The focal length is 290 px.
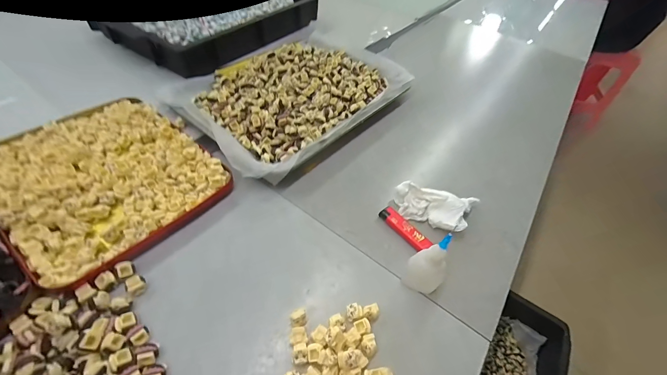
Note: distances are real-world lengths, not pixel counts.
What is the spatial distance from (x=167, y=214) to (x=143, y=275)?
0.065m

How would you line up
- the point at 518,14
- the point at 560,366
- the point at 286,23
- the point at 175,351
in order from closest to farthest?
1. the point at 175,351
2. the point at 286,23
3. the point at 560,366
4. the point at 518,14

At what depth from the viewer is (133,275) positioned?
0.271 meters

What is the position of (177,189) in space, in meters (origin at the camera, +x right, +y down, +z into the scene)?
(-0.180, 0.002, 0.336)

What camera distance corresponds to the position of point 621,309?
989 mm

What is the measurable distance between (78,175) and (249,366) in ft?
0.962

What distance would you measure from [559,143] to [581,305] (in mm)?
1580

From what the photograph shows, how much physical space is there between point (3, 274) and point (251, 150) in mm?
253

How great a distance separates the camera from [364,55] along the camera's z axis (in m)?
0.568

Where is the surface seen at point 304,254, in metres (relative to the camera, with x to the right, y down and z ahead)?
(-0.031, 0.072, 0.314)

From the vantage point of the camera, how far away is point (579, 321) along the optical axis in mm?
1073

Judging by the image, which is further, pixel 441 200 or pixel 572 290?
pixel 572 290

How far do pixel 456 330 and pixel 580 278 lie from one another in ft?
3.630

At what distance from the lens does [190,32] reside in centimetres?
51.1

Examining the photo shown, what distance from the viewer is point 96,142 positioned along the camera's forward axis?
1.240 feet

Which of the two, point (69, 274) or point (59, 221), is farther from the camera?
point (59, 221)

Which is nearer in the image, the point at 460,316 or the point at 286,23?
the point at 460,316

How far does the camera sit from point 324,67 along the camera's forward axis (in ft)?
1.782

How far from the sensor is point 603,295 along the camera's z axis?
1.016 meters

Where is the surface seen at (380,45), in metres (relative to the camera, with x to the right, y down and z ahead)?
(0.112, -0.340, 0.698)

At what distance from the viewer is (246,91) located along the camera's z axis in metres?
0.475

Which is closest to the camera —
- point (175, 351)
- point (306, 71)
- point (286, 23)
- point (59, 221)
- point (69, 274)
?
point (175, 351)

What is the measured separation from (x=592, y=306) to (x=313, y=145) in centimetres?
124.6
